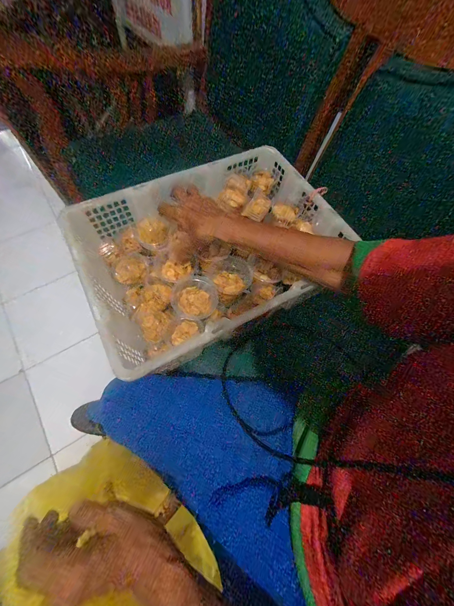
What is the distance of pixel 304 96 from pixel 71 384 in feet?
3.672

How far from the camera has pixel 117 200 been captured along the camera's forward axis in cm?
47.0

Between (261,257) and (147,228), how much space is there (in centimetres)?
24.3

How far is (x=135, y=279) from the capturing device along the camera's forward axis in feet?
1.627

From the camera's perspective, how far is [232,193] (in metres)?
0.518

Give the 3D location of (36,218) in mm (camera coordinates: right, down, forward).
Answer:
(-1019, -450, 1269)

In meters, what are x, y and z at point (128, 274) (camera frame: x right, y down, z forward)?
(-0.203, -0.059, 0.489)

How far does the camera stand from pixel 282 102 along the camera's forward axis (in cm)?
44.0

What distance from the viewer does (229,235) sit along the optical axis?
0.508m

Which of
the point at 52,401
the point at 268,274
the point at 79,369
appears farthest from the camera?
the point at 79,369

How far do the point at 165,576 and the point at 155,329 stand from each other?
0.306 meters

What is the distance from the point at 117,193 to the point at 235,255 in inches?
10.34

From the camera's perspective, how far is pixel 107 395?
38.5 centimetres

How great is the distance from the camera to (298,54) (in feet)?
1.128

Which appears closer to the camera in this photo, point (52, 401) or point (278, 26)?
point (278, 26)

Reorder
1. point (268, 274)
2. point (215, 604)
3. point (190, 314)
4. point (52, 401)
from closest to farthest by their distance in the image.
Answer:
point (215, 604) < point (190, 314) < point (268, 274) < point (52, 401)

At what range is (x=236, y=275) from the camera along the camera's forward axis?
51.4 centimetres

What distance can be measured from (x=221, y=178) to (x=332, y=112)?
23.0 cm

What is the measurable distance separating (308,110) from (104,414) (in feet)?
2.102

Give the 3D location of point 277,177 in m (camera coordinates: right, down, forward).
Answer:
(0.117, -0.293, 0.553)

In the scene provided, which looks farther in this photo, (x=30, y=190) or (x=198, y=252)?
(x=30, y=190)

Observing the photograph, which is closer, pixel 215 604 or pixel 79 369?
pixel 215 604

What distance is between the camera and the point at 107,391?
38.7 centimetres
